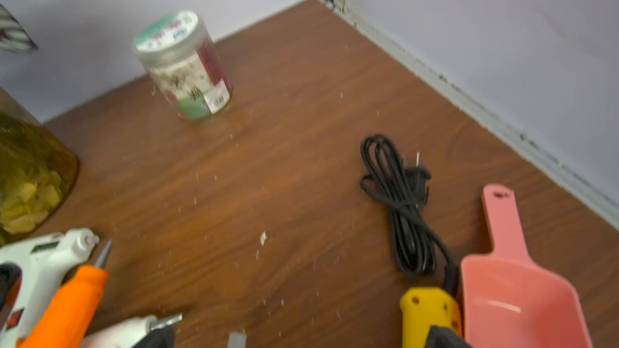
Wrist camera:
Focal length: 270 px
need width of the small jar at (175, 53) about 7.9 cm
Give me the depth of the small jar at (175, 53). about 29.4 cm
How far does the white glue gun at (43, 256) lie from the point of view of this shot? about 25.7 cm
